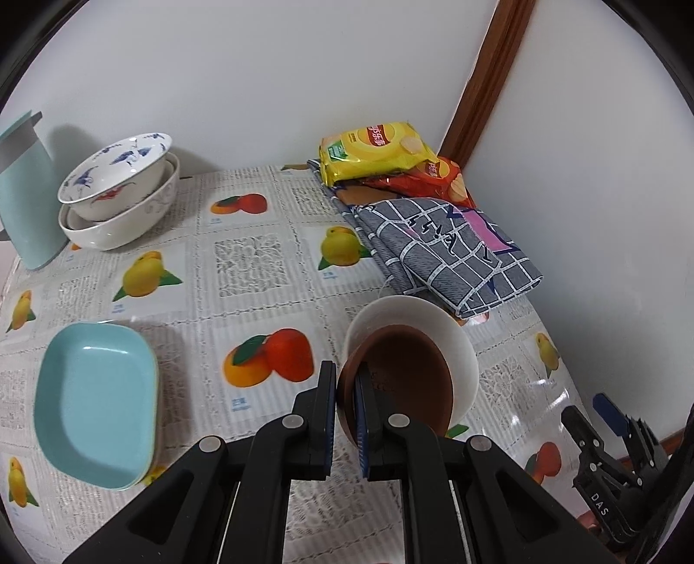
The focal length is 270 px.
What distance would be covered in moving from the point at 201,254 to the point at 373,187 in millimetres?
296

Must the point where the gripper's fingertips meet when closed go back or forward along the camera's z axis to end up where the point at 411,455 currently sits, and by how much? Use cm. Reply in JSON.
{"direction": "back", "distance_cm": 7.1}

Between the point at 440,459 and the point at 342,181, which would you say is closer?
the point at 440,459

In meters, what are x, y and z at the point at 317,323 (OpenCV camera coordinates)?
(-0.025, 0.022, 0.267)

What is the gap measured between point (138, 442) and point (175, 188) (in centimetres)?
29.7

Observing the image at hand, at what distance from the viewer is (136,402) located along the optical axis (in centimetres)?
16.6

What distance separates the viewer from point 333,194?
396 mm

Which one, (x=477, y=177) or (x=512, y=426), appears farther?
(x=477, y=177)

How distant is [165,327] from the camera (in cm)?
22.2

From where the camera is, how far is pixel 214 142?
1.172 ft

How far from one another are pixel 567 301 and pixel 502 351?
0.27 meters

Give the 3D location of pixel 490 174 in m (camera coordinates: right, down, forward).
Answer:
(0.344, -0.297, 0.500)

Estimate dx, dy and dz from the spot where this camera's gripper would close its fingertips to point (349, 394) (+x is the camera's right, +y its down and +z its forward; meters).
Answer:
(0.003, 0.003, -0.025)

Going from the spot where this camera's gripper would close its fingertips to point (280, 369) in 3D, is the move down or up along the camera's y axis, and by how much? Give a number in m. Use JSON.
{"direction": "down", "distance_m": 0.026}

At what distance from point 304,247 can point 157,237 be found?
0.654 feet

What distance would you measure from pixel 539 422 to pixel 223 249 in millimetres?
449

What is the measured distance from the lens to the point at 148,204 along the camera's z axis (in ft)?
0.75

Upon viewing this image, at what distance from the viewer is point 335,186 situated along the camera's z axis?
40.1cm

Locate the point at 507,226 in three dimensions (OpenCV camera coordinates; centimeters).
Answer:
(37.0, -17.0, 49.9)

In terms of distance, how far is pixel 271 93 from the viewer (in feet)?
1.08

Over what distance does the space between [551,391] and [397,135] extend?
449 millimetres

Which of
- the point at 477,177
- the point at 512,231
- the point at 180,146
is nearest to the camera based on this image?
the point at 180,146

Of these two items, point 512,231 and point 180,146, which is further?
point 512,231

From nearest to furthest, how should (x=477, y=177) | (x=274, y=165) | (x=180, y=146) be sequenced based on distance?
(x=180, y=146) → (x=274, y=165) → (x=477, y=177)

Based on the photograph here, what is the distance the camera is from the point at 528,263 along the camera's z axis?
353 mm

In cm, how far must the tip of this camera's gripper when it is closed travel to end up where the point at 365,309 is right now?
9.1

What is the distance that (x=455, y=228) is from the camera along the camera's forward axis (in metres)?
0.36
